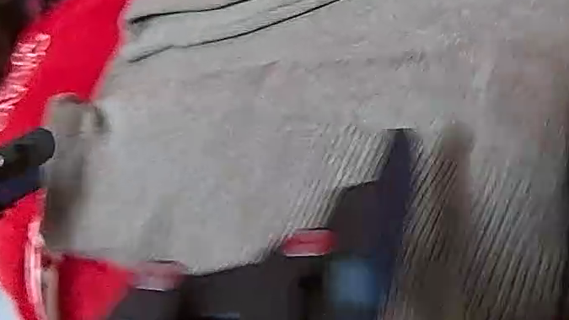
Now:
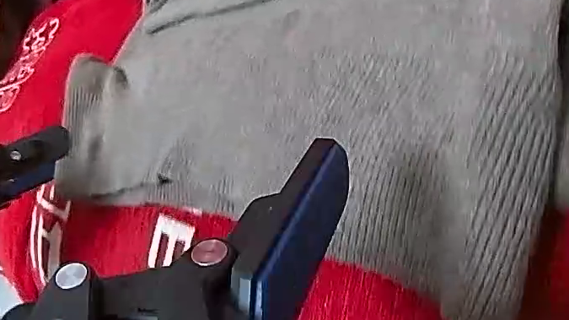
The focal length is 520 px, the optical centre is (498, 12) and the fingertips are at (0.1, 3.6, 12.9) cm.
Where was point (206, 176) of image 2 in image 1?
[191, 244]
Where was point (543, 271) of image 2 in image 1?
out of view
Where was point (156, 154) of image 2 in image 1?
[137, 209]
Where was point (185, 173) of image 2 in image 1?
[170, 237]
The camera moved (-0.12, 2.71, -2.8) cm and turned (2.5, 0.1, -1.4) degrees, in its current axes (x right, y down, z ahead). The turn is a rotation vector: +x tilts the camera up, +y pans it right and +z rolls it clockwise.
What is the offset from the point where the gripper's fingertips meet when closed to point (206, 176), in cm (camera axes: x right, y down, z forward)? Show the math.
In image 1: (191, 244)
Lens distortion: too large to triangulate
Depth ≈ 19.9 cm
Right of the camera ≈ -13.1 cm
Down from the camera ≈ 7.4 cm
From the fingertips = (right, down, depth) - fingertips = (-13.1, 7.4, 19.9) - (0.1, 3.6, 12.9) = (-13.2, 3.8, 7.0) cm
Between the fingers? no
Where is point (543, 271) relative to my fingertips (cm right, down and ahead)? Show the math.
In image 1: out of view, so can't triangulate
Depth ≈ 13.2 cm
Right of the camera ≈ 1.2 cm
Down from the camera ≈ 7.2 cm
From the fingertips = (right, down, depth) - fingertips = (1.2, 7.2, 13.2) - (0.1, 3.6, 12.9) = (1.1, 3.6, 0.3) cm
Between the fingers? no
